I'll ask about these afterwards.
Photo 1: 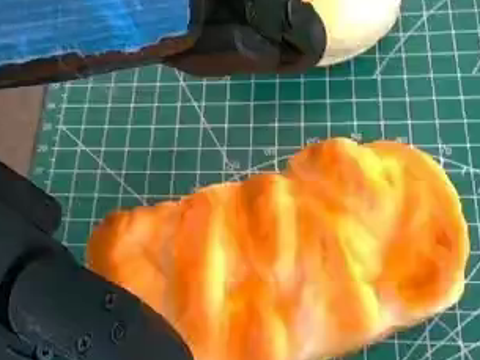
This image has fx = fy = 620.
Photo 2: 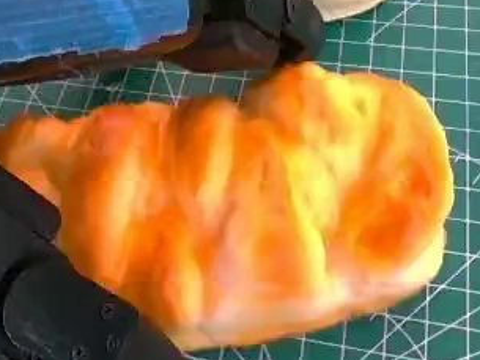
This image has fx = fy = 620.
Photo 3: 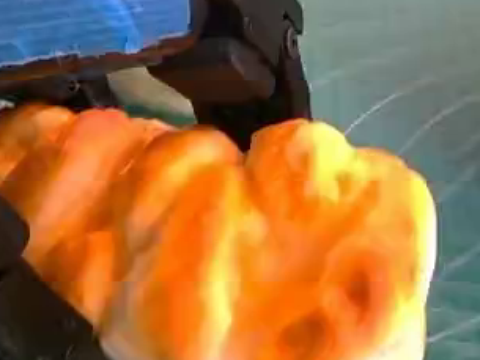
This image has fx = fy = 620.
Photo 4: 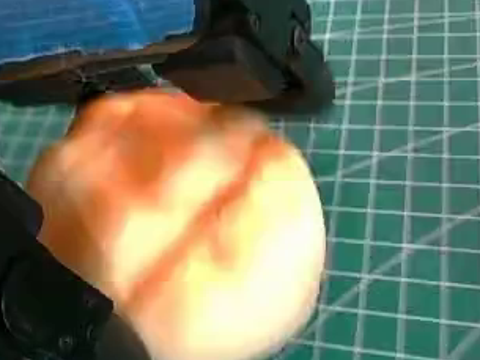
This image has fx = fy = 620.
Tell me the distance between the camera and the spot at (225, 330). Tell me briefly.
The spot at (225, 330) sits about 13.5 centimeters away.

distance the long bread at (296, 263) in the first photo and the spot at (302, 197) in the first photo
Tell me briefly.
Approximately 1.8 centimeters.

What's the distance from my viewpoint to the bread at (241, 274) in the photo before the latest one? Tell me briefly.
10.8 centimeters.

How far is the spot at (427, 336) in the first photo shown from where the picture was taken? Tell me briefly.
Close to 20.1 centimeters.

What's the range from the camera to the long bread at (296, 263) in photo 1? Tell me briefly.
Its depth is about 15.5 centimeters.

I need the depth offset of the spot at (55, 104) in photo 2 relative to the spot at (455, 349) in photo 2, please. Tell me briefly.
Roughly 4.0 centimeters farther from the camera.

